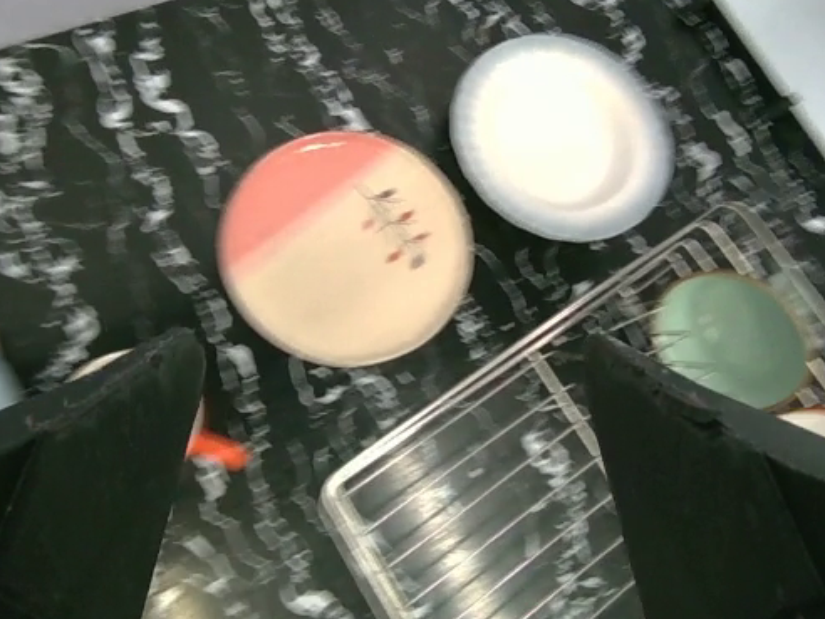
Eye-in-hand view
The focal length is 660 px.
Prompt: The pale green bowl located at [723, 331] doesn't move. Which direction in the frame, up or down, does the rack located at [473, 522] have to travel to reach it?
Response: Up.

Prompt: What lateral direction should the gripper take to retreat from the rack located at [473, 522]?
Response: Left.

Prompt: Is a rightward move of the pale green bowl located at [723, 331] required to bring it in line with the stationary gripper?
Response: No.

Prompt: Looking at this image, if the gripper moves 20 centimetres forward, will the fingertips stop short of the rack located at [473, 522]?
Response: No.

